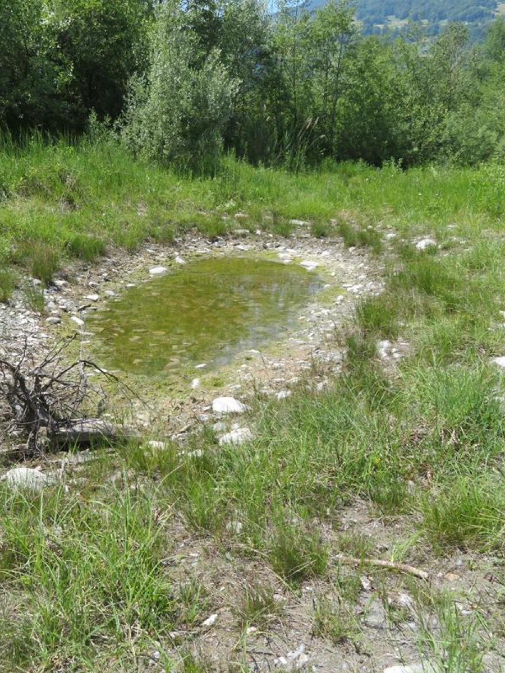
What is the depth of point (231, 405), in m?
4.352
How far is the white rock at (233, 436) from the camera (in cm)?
372.7
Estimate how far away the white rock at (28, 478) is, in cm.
315.8
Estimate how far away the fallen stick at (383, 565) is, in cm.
261.9
